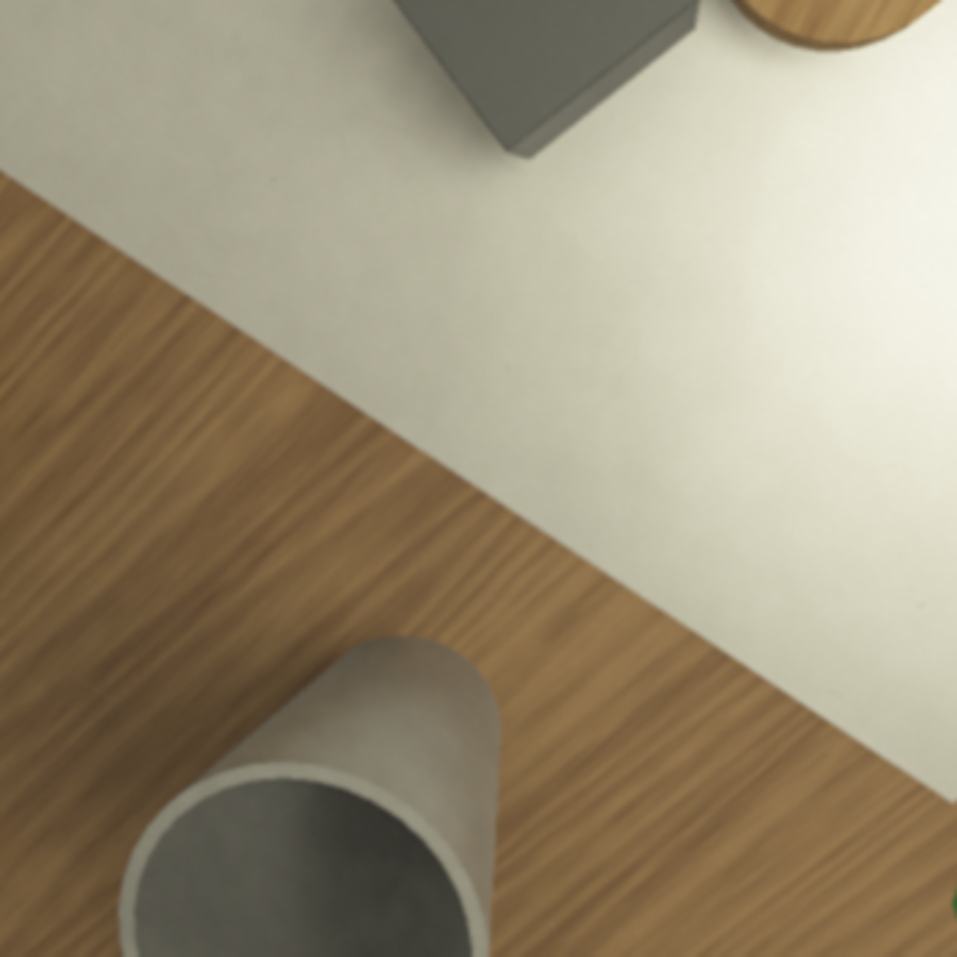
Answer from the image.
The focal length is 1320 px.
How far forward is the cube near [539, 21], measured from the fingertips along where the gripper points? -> 20.7 cm.
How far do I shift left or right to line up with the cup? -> Left: 3.1 cm.
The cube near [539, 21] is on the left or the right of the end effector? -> Right.
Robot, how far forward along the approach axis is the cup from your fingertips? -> 15.8 cm.
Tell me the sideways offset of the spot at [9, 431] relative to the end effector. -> Left: 12.3 cm.
